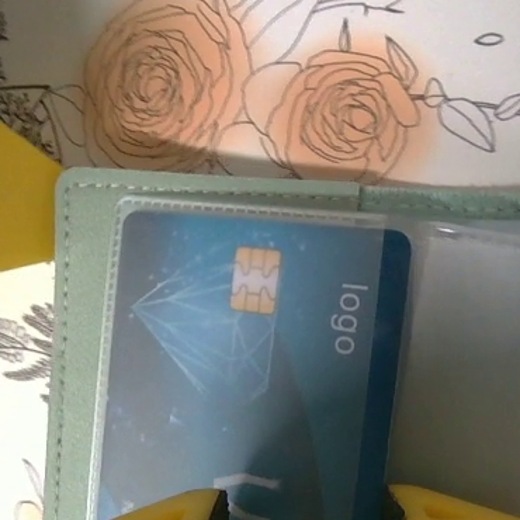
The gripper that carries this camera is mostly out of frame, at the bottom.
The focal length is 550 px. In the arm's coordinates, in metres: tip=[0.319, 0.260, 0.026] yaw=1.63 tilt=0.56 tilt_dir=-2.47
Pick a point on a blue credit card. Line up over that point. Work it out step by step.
Blue credit card: pixel (250, 374)
Spot straight below the gripper: (303, 512)
Offset right in the picture ≈ -0.009 m
Offset up in the picture ≈ 0.024 m
Picture right, in the arm's axes = (cos(yaw), sin(yaw)) = (cos(1.63), sin(1.63)) = (-0.059, 0.998)
Picture up, in the arm's axes = (-sin(yaw), cos(yaw)) = (-0.998, -0.059)
Move = offset right · picture right + offset up · picture up = -0.009 · (-0.059, 0.998) + 0.024 · (-0.998, -0.059) = (-0.023, -0.010) m
Goal = tip + move = (0.319, 0.260) + (-0.023, -0.010) = (0.296, 0.250) m
Distance to move = √((-0.023)² + (-0.010)²) = 0.025 m
Already lined up (within 0.02 m)? 0.025 ≥ 0.02, so no
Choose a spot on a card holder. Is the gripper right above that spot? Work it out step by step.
Card holder: pixel (73, 388)
Spot straight below the gripper: (303, 512)
Offset right in the picture ≈ -0.052 m
Offset up in the picture ≈ 0.019 m
Picture right, in the arm's axes = (cos(yaw), sin(yaw)) = (cos(1.63), sin(1.63)) = (-0.059, 0.998)
Picture up, in the arm's axes = (-sin(yaw), cos(yaw)) = (-0.998, -0.059)
Move = offset right · picture right + offset up · picture up = -0.052 · (-0.059, 0.998) + 0.019 · (-0.998, -0.059) = (-0.016, -0.053) m
Goal = tip + move = (0.319, 0.260) + (-0.016, -0.053) = (0.303, 0.207) m
Distance to move = √((-0.016)² + (-0.053)²) = 0.055 m
Lined up (within 0.02 m)? 0.055 ≥ 0.02, so no
